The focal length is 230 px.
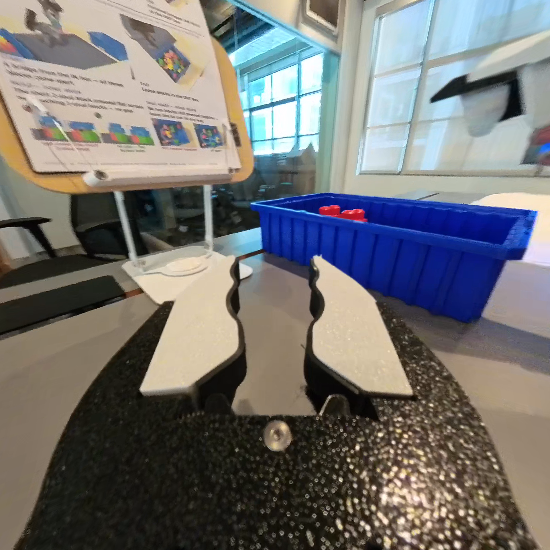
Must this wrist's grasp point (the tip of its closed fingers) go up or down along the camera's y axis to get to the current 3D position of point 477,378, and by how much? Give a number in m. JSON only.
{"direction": "down", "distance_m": 0.102}

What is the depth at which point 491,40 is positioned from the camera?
2658 millimetres

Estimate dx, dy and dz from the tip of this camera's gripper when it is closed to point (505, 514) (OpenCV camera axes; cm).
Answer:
(4.3, 5.3, -10.1)

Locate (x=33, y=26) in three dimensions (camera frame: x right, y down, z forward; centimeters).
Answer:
(-26.2, -27.0, 25.1)

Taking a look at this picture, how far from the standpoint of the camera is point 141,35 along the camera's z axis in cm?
31.9

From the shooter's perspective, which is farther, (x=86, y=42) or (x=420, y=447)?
(x=86, y=42)

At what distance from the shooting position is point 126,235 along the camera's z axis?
36.9cm

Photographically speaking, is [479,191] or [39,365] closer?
[39,365]

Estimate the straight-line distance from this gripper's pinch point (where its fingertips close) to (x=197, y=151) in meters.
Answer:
0.33

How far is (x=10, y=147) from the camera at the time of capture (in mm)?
244

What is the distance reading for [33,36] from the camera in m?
0.25

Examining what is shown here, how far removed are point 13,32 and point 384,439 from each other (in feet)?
1.50

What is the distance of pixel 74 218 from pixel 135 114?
1.45 m

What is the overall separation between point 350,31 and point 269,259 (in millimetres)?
4597

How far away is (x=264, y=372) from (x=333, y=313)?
0.15 m

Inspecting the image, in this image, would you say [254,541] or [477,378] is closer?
[254,541]

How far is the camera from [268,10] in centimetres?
251.6

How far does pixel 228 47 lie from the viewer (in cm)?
395.7

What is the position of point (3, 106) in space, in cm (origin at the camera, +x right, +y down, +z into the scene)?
(-28.2, -17.5, 23.9)

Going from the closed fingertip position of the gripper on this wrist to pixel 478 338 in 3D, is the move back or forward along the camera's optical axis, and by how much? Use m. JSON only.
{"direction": "forward", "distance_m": 0.110}

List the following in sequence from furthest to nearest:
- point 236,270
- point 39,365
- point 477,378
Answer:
point 39,365, point 477,378, point 236,270

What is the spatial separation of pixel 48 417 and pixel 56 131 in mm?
298

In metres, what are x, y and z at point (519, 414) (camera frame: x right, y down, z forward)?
(0.188, 0.107, 0.178)

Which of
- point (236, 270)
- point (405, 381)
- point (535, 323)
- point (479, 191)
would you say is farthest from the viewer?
point (479, 191)

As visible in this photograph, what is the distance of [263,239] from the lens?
1.676ft

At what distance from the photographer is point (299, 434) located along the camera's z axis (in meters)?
0.05

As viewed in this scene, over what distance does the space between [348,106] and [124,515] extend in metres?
4.84
